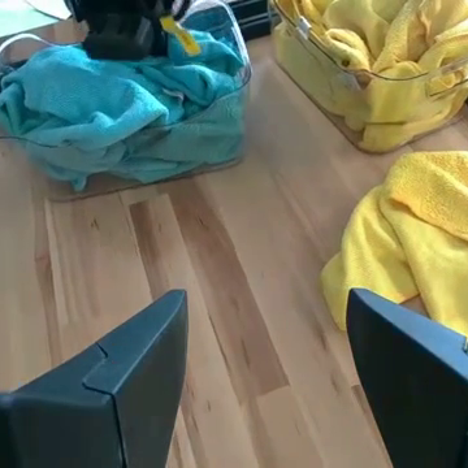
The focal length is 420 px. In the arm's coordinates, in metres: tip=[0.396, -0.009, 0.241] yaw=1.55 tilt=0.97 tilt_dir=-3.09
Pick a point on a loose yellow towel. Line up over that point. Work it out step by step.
Loose yellow towel: at (460, 247)
Spot straight below the gripper: (284, 448)
Gap right in the picture ≈ 0.163 m
Gap up in the picture ≈ 0.152 m
Picture right, in the arm's axes = (cos(yaw), sin(yaw)) = (cos(1.55), sin(1.55)) = (0.021, 1.000)
Picture up, in the arm's axes = (-sin(yaw), cos(yaw)) = (-1.000, 0.021)
Move = gap right × picture right + gap up × picture up = 0.163 × (0.021, 1.000) + 0.152 × (-1.000, 0.021) = (-0.149, 0.166) m
New position = tip + move = (0.396, -0.009) + (-0.149, 0.166) = (0.247, 0.157) m
Distance to move = √((-0.149)² + 0.166²) = 0.223 m
Already lined up (within 0.02 m)? 0.223 ≥ 0.02, so no
